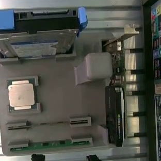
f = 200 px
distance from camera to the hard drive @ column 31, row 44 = 25.6cm
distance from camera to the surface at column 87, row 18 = 38.9cm
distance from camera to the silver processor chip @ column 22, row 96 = 33.8cm
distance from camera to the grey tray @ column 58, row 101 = 36.2cm
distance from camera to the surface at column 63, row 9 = 38.3cm
